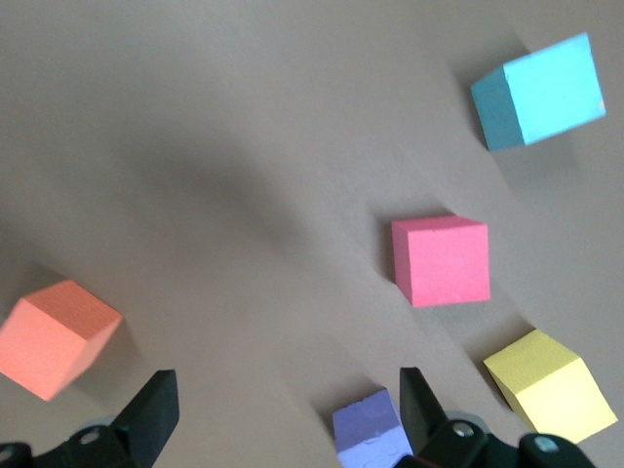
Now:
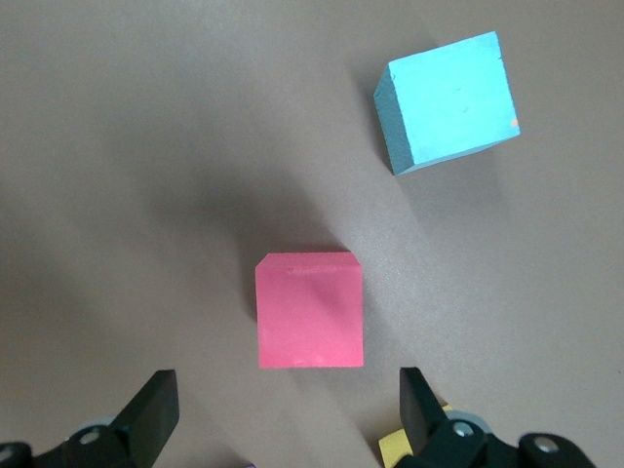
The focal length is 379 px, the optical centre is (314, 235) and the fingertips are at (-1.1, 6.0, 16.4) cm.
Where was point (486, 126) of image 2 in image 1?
[579, 109]
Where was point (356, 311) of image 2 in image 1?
[483, 260]
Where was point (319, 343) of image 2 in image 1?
[457, 285]
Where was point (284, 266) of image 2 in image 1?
[429, 229]
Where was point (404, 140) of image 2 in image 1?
[512, 125]
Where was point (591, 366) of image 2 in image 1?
out of view
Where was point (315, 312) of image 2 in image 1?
[453, 263]
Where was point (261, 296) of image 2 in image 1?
[413, 253]
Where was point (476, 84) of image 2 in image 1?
[571, 77]
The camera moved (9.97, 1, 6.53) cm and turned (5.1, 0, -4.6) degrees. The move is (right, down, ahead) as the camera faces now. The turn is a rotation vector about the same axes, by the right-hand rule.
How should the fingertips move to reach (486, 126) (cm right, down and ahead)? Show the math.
Same point in image 1: (579, 109)
Lens distortion: small
With the camera's turn undone = (579, 109) rotated by (-5.1, 0, 4.6) degrees = (581, 166)
Disparity in x = 581 - 486 = 95 px
Pixels from centre = 581 - 314 = 267 px
Depth = (focal length × move right - pixels from centre × move ahead) / disparity = (379 × 9.97 - 267 × 6.53) / 95 = (3778.63 - 1743.51) / 95 = 2035.12 / 95 = 21.4 cm
Right of the camera ≈ 9.9 cm
Down from the camera ≈ -6.3 cm
From the fingertips = (right, down, depth) - fingertips = (9.9, -6.3, 21.4) - (-1.1, 6.0, 16.4) = (11.0, -12.3, 5.0) cm
If I closed now, would that point be between the fingertips? no
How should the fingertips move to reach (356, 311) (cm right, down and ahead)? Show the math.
Same point in image 1: (483, 260)
Lens distortion: small
With the camera's turn undone = (483, 260) rotated by (-5.1, 0, 4.6) degrees = (481, 308)
Disparity in x = 481 - 356 = 125 px
Pixels from centre = 481 - 314 = 167 px
Depth = (focal length × move right - pixels from centre × move ahead) / disparity = (379 × 9.97 - 167 × 6.53) / 125 = (3778.63 - 1090.51) / 125 = 2688.12 / 125 = 21.5 cm
Right of the camera = (x - centre x) × depth / focal length = (356 - 314) × 21.5 / 379 = 2.4 cm
Down from the camera = (y - centre y) × depth / focal length = (311 - 235) × 21.5 / 379 = 4.3 cm
From the fingertips = (right, down, depth) - fingertips = (2.4, 4.3, 21.5) - (-1.1, 6.0, 16.4) = (3.5, -1.7, 5.1) cm
If I closed now, would that point be between the fingertips? no
